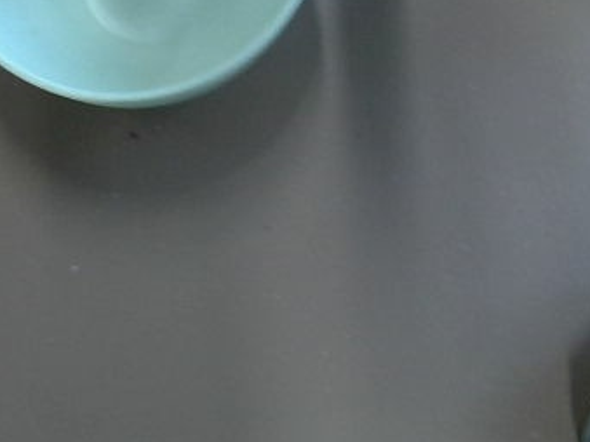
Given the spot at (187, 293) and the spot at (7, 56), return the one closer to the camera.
The spot at (7, 56) sits closer.
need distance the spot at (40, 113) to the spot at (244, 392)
My estimate is 13.9 centimeters.
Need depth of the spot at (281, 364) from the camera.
I'd say 31.3 centimeters.
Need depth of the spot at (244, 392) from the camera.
31.1 centimeters, roughly.
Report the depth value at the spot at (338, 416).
It's 31.0 centimeters away.
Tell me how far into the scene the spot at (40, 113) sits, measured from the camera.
32.6 centimeters or so.
